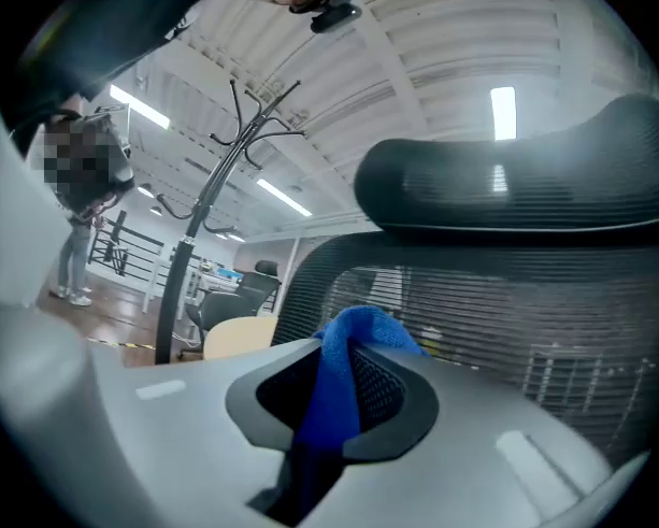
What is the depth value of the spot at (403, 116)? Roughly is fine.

4 feet

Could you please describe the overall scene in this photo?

This is a wide-angle indoor view of a bright, office-like space with a white beamed ceiling and strip lights. A blue cloth passes through a dark-rimmed opening in a pale grey surface in the foreground, with a black mesh chair back behind it. Further back there is some furniture, and a person is standing on the left.

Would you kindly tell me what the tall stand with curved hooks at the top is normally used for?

It is normally used for hanging up coats, hats and bags.

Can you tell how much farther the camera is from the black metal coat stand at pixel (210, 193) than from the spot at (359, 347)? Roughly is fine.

1 foot

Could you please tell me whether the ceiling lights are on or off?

They are on.

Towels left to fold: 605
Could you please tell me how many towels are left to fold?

There are 605 towels left to fold.

